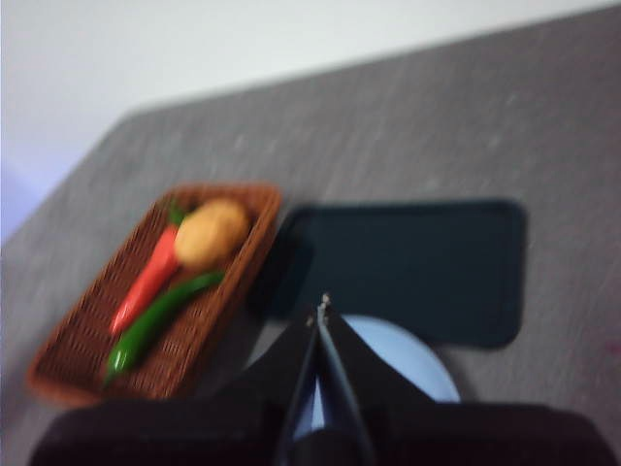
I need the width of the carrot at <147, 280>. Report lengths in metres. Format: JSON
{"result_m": 0.03}

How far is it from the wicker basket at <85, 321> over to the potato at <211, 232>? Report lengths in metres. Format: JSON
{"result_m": 0.17}

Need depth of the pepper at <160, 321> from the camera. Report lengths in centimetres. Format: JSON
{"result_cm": 47}

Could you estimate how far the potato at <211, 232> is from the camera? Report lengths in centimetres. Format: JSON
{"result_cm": 48}

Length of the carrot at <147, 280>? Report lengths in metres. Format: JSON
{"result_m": 0.11}

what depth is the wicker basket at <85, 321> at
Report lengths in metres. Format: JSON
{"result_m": 0.48}

